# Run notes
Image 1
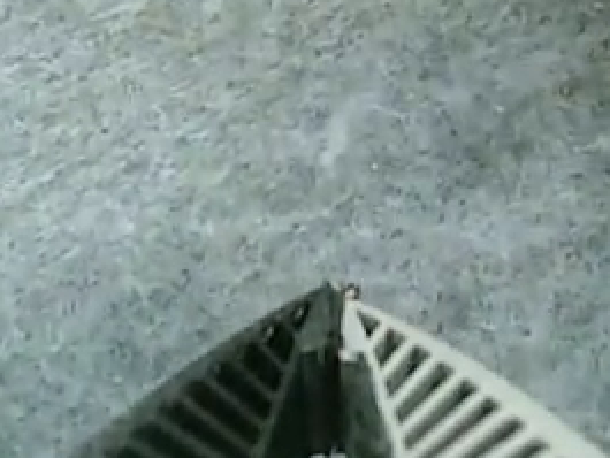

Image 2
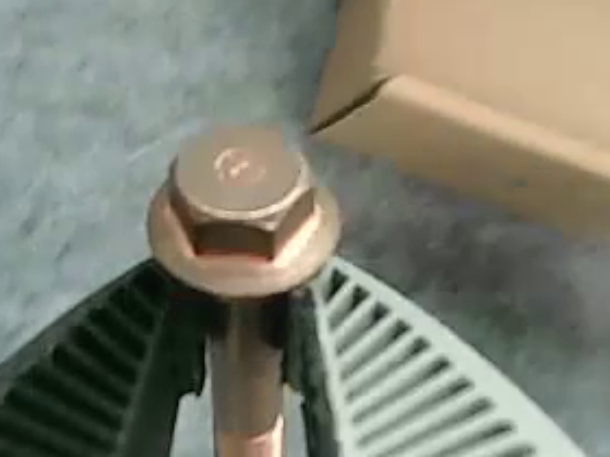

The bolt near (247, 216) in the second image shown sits 10.2 centimetres from the camera.
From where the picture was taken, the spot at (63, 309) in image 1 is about 17.5 centimetres away.
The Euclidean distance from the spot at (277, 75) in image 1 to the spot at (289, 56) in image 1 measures 0.4 centimetres.
